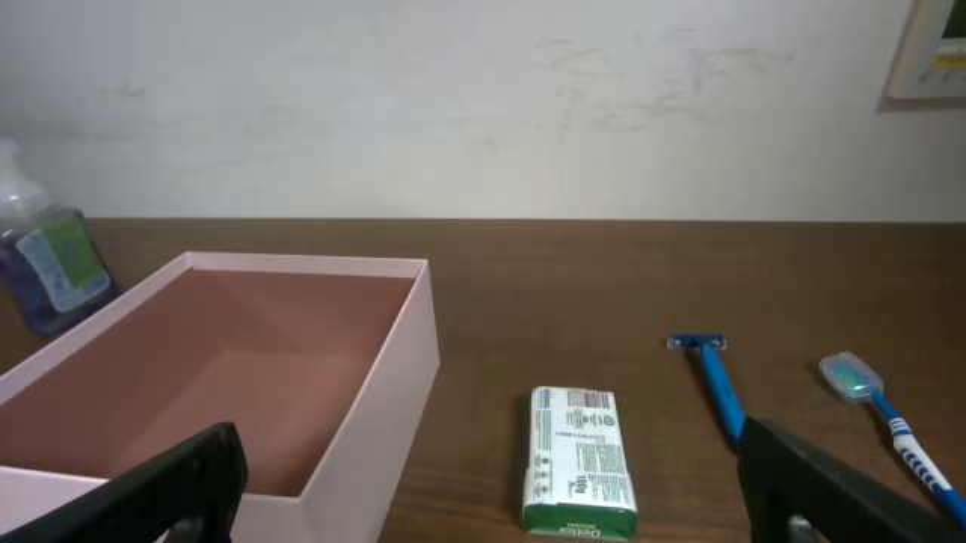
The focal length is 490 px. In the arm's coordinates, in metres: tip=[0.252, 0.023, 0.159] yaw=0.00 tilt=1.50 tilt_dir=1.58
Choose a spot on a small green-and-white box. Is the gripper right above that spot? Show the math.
Small green-and-white box: pixel (581, 459)
Where the gripper would land: below the image
Offset right in the image ≈ 0.048 m
Offset up in the image ≈ 0.117 m
Image right, in the arm's axes = (cos(yaw), sin(yaw)) = (cos(0.00), sin(0.00)) = (1.000, 0.000)
Image up, in the arm's axes = (-sin(yaw), cos(yaw)) = (0.000, 1.000)
Move = offset right × image right + offset up × image up = 0.048 × (1.000, 0.000) + 0.117 × (0.000, 1.000) = (0.048, 0.117) m
Target = tip + move = (0.252, 0.023) + (0.048, 0.117) = (0.300, 0.140) m
Distance to move = √(0.048² + 0.117²) = 0.126 m
Lined up (within 0.02 m)? 0.126 ≥ 0.02, so no
